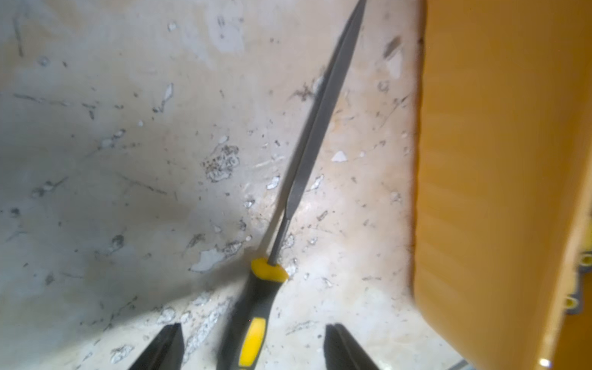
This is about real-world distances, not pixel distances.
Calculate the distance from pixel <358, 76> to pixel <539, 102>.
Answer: 6.0 cm.
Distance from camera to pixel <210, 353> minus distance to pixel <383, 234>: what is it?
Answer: -3.4 cm.
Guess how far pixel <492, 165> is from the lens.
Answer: 10.8 cm.
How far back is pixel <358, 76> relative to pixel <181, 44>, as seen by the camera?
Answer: 3.6 cm.
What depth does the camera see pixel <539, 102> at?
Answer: 9.2 cm.
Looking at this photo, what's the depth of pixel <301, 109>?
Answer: 11.2 cm.
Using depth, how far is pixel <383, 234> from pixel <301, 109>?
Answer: 8.4 cm.
